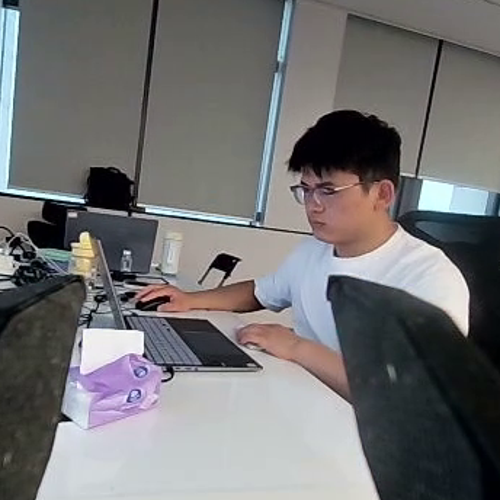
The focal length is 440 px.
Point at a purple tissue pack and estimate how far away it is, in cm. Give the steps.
Position in the image: (122, 388)
Edges: (106, 366), (119, 419)
Size in the image = √((119 − 106)² + (419 − 366)²) = 55 px
Actual size ≈ 7.0 cm
Depth = focal length × actual size ÷ size in the image = 440 × 7.0 ÷ 55 = 56.0 cm
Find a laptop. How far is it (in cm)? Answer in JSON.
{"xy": [180, 345], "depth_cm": 89.3}
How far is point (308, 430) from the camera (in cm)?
62.0
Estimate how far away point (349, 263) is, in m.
0.95
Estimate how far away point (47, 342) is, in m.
0.09
